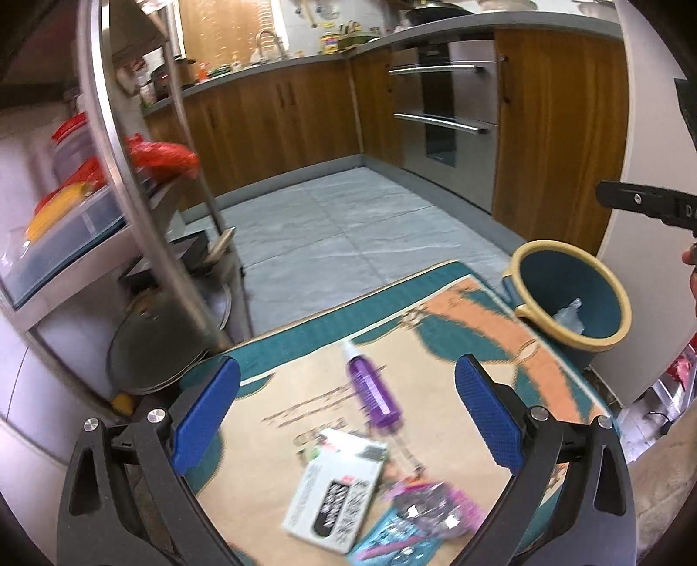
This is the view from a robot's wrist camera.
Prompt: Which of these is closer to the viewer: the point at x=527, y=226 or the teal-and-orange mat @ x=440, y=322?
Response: It's the teal-and-orange mat @ x=440, y=322.

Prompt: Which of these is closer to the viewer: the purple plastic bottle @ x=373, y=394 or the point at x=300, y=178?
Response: It's the purple plastic bottle @ x=373, y=394.

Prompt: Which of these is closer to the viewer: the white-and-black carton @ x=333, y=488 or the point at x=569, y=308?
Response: It's the white-and-black carton @ x=333, y=488.

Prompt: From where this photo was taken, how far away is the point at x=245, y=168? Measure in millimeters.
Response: Close to 1385 mm.

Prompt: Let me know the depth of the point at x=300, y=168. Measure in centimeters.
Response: Approximately 151.6 cm.

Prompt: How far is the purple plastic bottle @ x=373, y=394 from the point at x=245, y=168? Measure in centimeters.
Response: They're about 150.3 cm apart.

